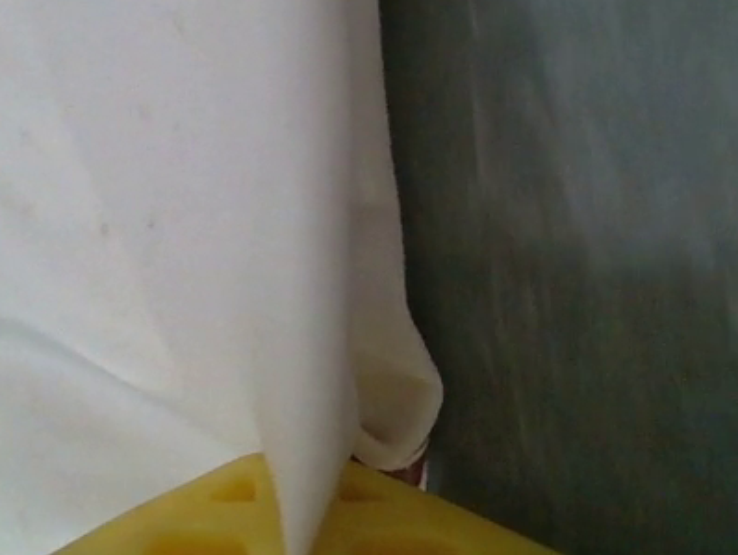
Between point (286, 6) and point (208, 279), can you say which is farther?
point (208, 279)

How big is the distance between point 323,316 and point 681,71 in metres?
0.041

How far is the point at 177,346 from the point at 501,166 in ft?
0.186

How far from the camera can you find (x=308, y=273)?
7.8 cm

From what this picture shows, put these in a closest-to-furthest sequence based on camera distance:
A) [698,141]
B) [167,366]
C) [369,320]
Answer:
[698,141]
[369,320]
[167,366]

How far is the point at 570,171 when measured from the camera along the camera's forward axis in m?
0.071

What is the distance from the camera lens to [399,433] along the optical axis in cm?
8.8

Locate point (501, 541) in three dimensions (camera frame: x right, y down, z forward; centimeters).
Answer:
(1.2, 2.5, 7.2)

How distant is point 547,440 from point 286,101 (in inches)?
1.82

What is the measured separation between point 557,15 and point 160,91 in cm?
5.6

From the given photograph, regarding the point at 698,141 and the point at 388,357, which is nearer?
the point at 698,141

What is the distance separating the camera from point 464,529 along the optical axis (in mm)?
74

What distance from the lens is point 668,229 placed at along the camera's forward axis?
0.067 m

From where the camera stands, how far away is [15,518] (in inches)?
5.86

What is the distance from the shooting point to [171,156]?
9.9 cm

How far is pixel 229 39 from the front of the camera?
0.281 feet

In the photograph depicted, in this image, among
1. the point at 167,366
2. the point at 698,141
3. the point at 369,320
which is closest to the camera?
the point at 698,141

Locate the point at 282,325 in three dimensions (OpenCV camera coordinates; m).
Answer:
(-0.010, 0.005, 0.083)

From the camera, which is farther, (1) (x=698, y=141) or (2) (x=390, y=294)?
(2) (x=390, y=294)

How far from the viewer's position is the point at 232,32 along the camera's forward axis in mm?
85

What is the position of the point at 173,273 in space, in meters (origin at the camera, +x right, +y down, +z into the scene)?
(-0.029, -0.001, 0.104)

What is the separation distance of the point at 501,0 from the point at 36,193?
0.088m
